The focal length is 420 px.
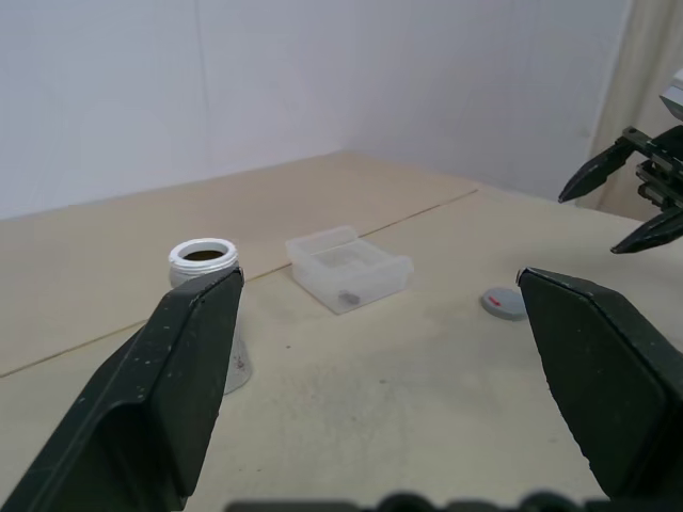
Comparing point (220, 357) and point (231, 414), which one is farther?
point (231, 414)

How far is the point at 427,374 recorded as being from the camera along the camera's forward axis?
1.069 feet

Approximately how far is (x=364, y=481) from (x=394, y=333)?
0.488 feet

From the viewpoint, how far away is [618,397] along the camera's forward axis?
67mm

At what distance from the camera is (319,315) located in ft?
1.31

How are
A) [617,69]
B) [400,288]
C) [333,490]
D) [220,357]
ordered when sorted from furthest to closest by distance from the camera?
[617,69], [400,288], [333,490], [220,357]

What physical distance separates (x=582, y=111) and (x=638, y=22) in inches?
8.50

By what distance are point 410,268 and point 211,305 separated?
0.37 m

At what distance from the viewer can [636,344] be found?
0.07 m

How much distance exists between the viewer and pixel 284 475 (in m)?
0.25

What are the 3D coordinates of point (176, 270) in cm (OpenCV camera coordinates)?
(-10.6, 0.8, 26.3)

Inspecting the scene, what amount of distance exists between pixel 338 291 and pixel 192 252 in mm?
151

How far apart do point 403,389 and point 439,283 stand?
0.17 m

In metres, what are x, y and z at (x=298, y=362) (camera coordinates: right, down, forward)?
(-0.038, 0.085, 0.339)

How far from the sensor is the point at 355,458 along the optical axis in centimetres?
25.9

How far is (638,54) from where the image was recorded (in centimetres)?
95.5

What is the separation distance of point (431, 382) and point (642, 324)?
0.864 feet

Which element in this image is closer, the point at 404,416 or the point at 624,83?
the point at 404,416

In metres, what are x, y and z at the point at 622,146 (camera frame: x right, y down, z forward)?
(0.235, -0.094, 0.352)

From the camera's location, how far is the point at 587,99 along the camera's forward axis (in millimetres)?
980

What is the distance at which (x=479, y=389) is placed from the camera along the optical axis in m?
0.31

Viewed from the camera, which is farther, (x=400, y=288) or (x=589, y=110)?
(x=589, y=110)

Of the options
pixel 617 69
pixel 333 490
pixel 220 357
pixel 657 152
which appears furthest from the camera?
pixel 617 69
